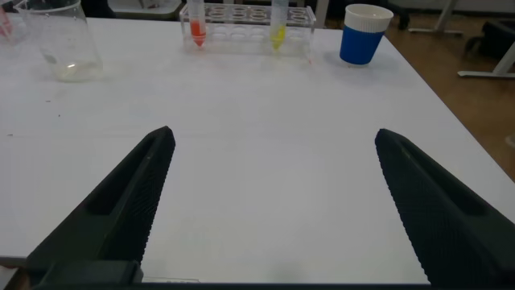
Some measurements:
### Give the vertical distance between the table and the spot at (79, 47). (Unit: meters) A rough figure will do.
0.05

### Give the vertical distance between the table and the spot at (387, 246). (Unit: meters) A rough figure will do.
0.00

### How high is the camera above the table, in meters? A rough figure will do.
0.22

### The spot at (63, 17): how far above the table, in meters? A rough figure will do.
0.09

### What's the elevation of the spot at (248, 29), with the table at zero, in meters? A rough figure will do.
0.03

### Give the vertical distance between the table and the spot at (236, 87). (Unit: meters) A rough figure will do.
0.00

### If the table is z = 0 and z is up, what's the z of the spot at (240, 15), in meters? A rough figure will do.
0.06

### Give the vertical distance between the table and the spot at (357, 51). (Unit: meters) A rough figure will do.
0.03

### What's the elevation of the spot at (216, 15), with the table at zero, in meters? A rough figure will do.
0.06

